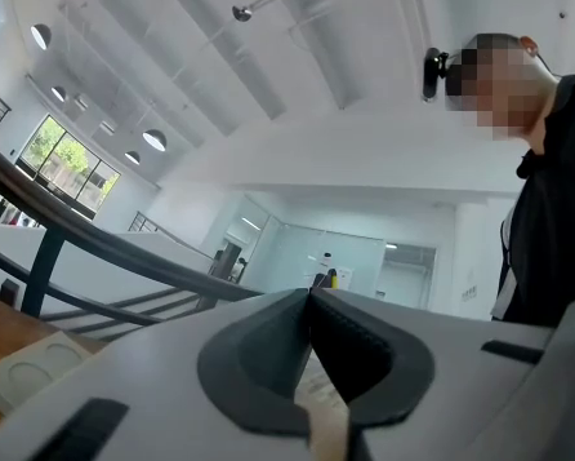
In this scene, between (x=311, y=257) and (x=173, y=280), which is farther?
(x=311, y=257)

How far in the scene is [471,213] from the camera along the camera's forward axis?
1902mm

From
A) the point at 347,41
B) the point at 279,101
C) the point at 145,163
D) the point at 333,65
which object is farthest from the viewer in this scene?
the point at 145,163

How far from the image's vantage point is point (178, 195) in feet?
17.779

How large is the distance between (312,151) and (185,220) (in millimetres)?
3582

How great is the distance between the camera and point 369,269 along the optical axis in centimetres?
371.4

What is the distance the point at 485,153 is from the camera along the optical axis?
123.3 cm

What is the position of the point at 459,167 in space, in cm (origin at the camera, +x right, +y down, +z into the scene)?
(163.5, -55.2, 136.6)

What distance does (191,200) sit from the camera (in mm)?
4778

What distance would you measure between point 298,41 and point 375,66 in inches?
43.79

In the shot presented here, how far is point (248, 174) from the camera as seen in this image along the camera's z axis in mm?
3212

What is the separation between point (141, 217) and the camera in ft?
21.987

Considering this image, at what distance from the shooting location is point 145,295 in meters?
2.186

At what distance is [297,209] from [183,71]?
4.357 metres

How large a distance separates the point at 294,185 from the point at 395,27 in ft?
7.826

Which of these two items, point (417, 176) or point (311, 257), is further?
point (311, 257)

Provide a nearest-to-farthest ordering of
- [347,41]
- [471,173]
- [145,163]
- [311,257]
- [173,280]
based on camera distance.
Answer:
[173,280], [471,173], [347,41], [311,257], [145,163]

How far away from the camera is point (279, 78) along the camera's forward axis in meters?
2.782

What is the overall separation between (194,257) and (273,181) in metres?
1.570

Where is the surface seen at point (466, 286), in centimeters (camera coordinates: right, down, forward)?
(199.0, 72.2, 169.0)

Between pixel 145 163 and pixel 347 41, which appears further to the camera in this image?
pixel 145 163

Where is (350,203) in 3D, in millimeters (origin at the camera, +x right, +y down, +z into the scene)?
(1476, -624, 4400)

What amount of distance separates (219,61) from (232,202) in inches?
110.55
